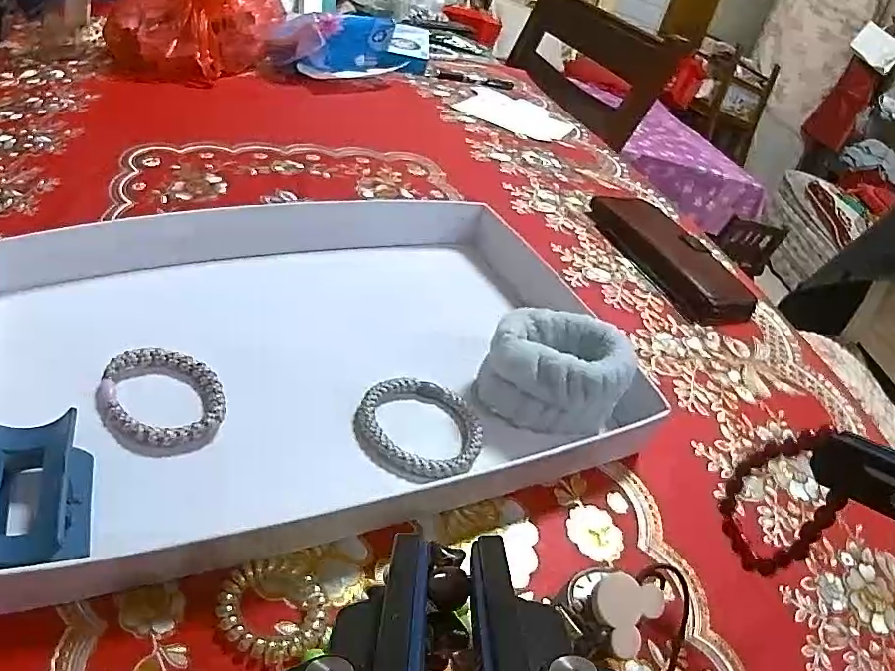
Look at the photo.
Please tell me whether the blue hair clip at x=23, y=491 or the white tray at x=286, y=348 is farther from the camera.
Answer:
The white tray.
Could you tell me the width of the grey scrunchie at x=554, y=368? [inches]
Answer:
Around 2.9 inches.
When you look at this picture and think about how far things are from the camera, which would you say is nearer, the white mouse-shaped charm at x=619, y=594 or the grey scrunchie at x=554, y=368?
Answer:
The white mouse-shaped charm.
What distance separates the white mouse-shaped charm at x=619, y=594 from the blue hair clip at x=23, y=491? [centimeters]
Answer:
Around 24.9 centimeters.
